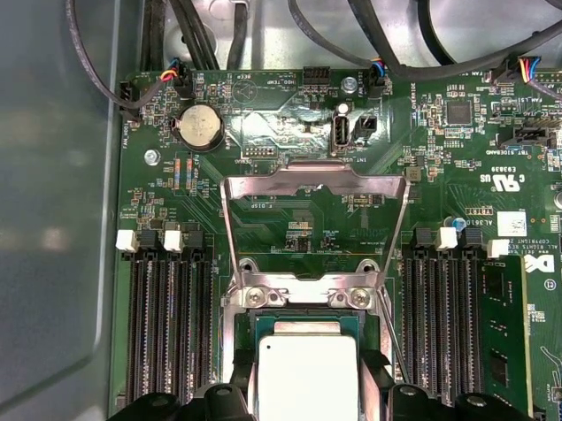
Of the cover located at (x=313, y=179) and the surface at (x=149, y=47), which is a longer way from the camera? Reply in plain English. Of the cover located at (x=313, y=179) and the surface at (x=149, y=47), the more remote from the camera is the surface at (x=149, y=47).
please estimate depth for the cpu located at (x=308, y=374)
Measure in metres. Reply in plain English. The cpu located at (x=308, y=374) appears at a camera distance of 0.140 meters.
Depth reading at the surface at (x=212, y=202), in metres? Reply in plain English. Measured from the camera, the surface at (x=212, y=202) is 0.166 meters away.
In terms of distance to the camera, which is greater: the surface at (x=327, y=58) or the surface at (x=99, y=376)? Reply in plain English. Comparing how far the surface at (x=327, y=58) and the surface at (x=99, y=376) are from the camera, the farther is the surface at (x=327, y=58).
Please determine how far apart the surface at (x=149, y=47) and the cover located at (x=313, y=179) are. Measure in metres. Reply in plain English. Straight-line distance, the surface at (x=149, y=47) to the cover located at (x=313, y=179): 0.119 meters.
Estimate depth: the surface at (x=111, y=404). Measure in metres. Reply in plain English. Relative to the camera, the surface at (x=111, y=404) sits at a depth of 0.157 meters.
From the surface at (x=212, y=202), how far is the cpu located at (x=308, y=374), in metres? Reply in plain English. A straight line from the surface at (x=212, y=202) to the cpu located at (x=308, y=374) would be 0.086 meters long.
